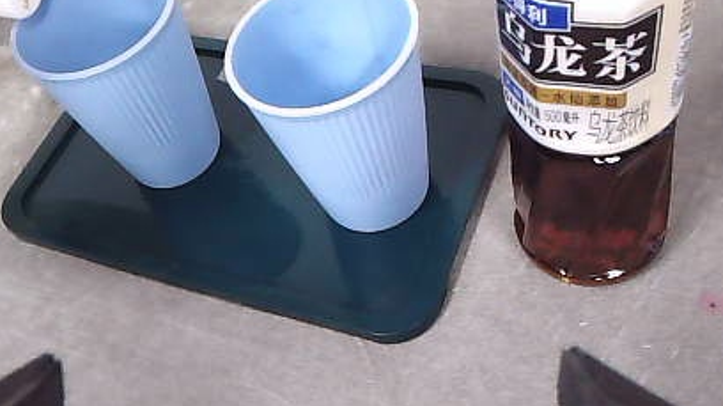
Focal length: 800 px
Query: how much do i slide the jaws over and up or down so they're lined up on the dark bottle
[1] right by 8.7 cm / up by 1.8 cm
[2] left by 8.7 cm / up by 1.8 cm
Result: [1] right by 8.7 cm / up by 1.8 cm
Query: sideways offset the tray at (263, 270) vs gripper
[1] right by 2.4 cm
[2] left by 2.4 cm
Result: [2] left by 2.4 cm
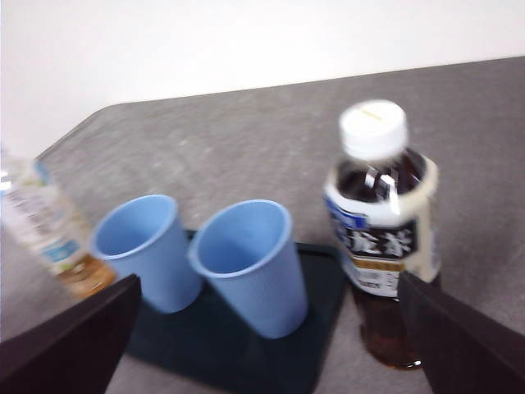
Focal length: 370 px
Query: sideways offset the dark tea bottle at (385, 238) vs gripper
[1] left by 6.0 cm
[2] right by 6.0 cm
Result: [2] right by 6.0 cm
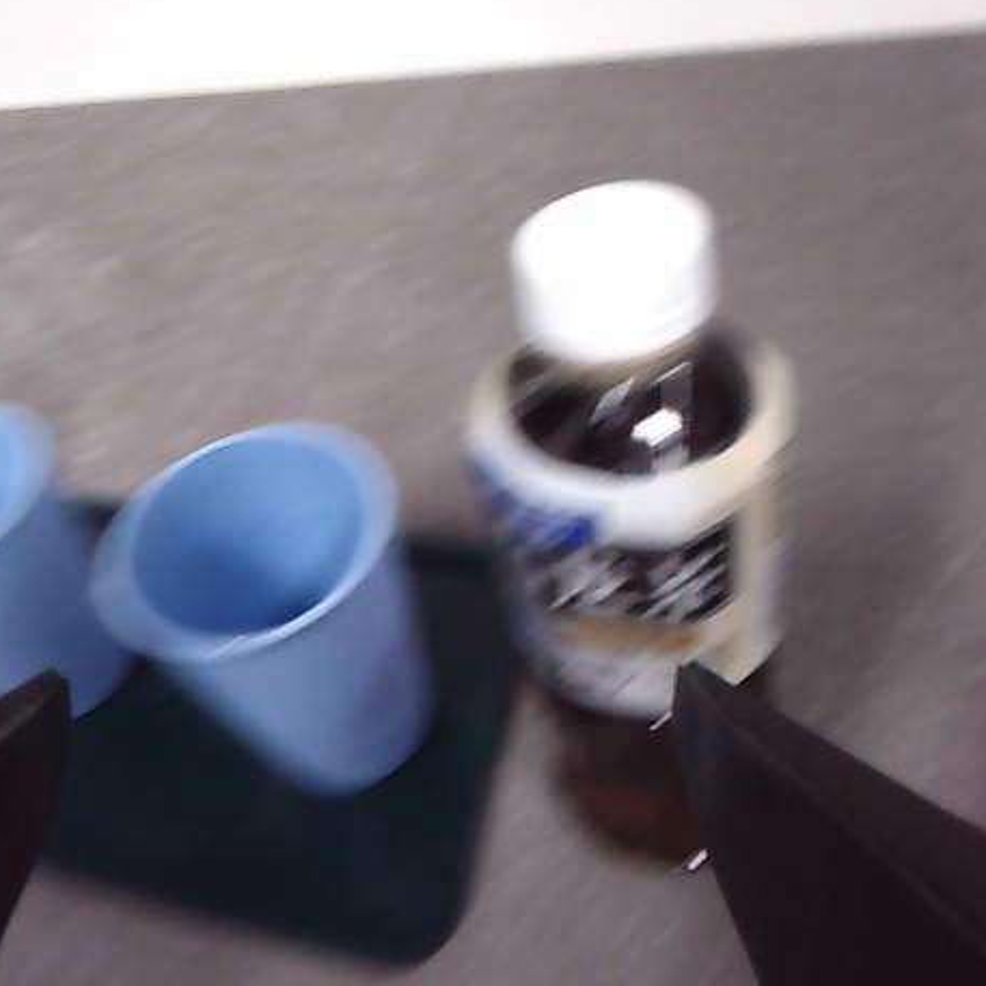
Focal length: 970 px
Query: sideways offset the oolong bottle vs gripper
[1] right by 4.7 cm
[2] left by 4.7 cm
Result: [1] right by 4.7 cm
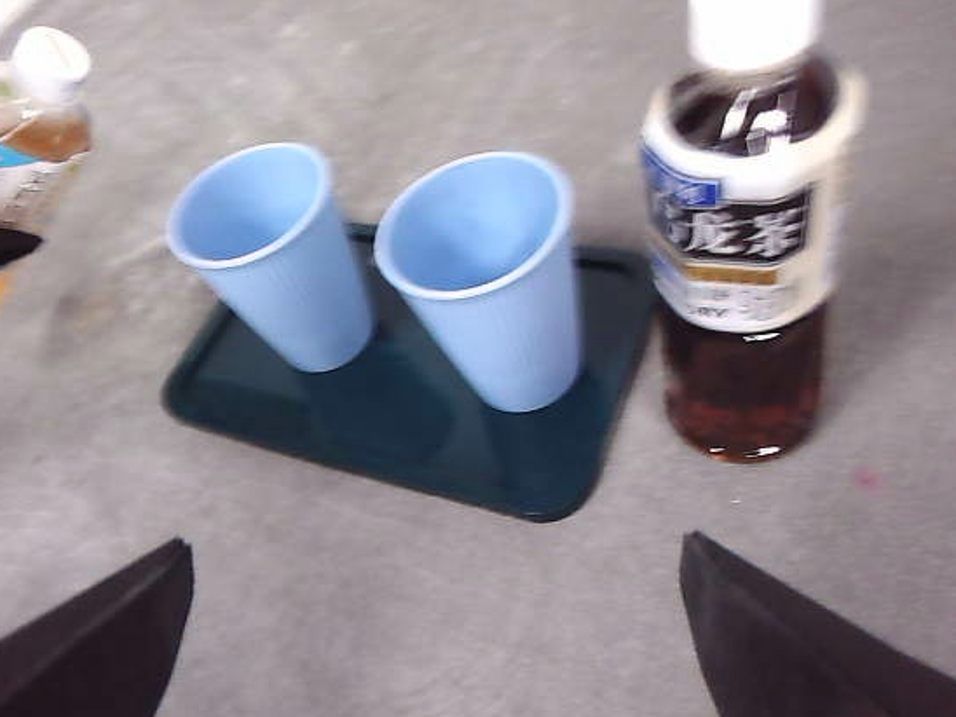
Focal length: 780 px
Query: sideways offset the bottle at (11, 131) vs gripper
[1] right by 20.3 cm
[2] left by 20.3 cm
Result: [2] left by 20.3 cm
